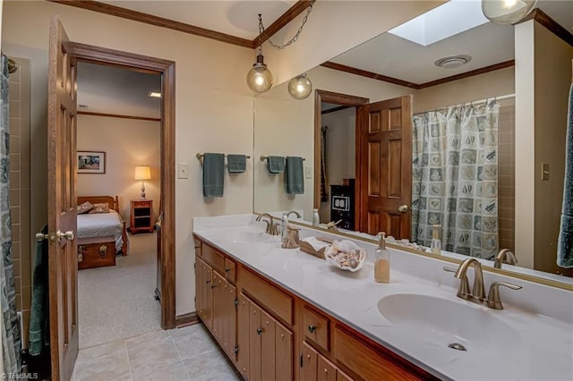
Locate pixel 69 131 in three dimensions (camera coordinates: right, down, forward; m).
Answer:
(-1.38, -0.37, 2.01)

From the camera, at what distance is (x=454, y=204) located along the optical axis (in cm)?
143

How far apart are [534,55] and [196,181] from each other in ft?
7.57

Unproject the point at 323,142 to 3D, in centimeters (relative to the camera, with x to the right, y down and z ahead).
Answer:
(27, -35, 228)

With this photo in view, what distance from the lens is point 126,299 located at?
10.7ft

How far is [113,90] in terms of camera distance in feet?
15.5

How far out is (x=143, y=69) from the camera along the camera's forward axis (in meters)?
2.49

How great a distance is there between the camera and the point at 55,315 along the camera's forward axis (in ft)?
5.22

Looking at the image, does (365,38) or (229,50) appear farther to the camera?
(229,50)

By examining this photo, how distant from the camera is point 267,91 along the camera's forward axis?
2822 mm

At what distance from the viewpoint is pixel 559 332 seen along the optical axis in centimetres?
95

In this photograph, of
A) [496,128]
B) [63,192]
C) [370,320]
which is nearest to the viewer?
[370,320]

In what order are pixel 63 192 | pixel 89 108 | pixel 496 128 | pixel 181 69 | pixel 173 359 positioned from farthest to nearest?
pixel 89 108 → pixel 181 69 → pixel 173 359 → pixel 63 192 → pixel 496 128

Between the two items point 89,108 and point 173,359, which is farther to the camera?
point 89,108

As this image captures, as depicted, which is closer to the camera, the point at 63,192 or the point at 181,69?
the point at 63,192

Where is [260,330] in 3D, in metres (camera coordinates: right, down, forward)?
(-0.13, 0.71, 1.60)

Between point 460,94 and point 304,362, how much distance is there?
51.5 inches

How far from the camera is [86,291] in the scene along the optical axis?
3494 mm

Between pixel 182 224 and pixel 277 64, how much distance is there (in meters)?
1.56

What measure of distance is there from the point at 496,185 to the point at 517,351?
0.65 m

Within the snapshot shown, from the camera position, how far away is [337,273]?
150 cm

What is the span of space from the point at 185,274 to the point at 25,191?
1.27m

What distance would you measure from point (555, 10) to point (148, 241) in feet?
20.4
